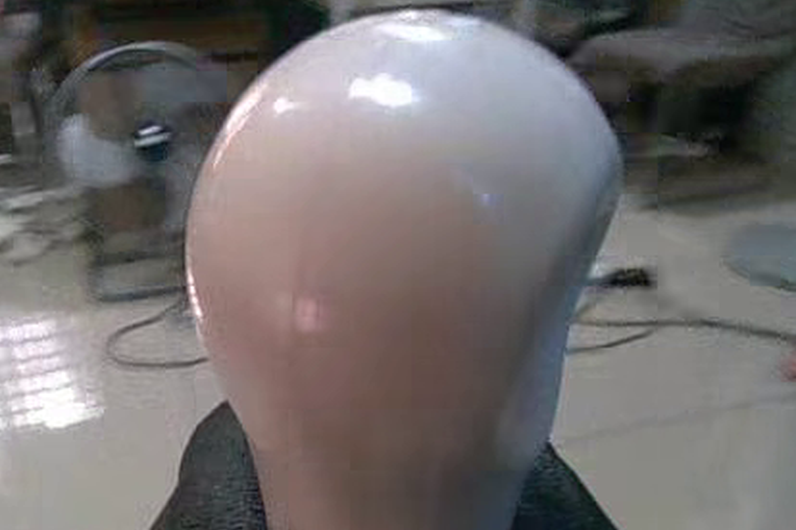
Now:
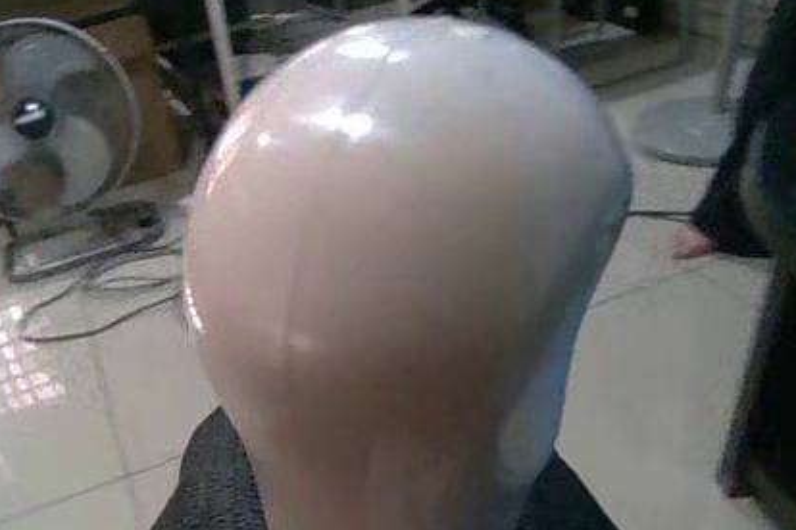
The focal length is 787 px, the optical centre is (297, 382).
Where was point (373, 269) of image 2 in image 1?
moved
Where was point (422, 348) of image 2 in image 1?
moved
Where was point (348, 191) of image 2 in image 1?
moved
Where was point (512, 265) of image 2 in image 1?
moved
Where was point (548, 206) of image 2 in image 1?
moved
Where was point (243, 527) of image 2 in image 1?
on the gripper
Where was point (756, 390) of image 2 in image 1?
out of view
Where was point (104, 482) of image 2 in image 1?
hidden
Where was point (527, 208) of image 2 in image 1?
moved
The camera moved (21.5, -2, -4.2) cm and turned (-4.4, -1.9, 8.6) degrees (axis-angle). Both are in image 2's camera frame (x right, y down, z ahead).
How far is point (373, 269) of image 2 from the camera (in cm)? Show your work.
In image 1: it moved, so can't triangulate
Estimated depth ~ 6.6 cm
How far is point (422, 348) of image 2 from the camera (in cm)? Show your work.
In image 1: it moved, so can't triangulate
Estimated depth ~ 6.6 cm
